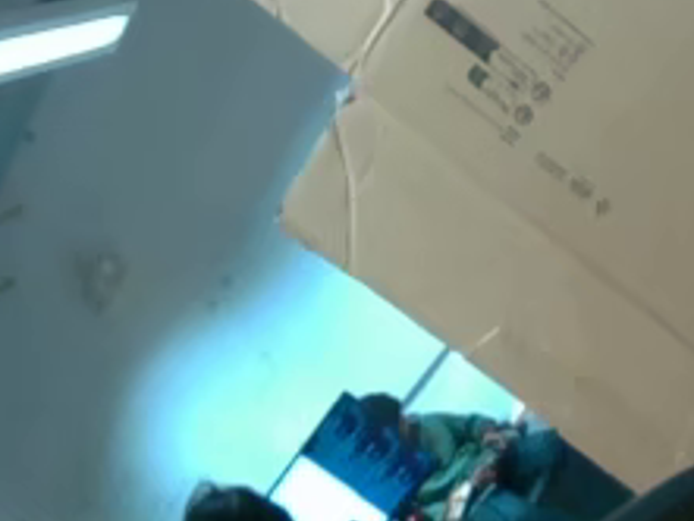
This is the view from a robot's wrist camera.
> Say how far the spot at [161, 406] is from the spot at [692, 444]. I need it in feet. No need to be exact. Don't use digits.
Ten feet.
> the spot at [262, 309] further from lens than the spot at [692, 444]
Yes.
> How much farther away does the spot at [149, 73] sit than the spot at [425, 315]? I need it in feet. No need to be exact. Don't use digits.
Nine feet.
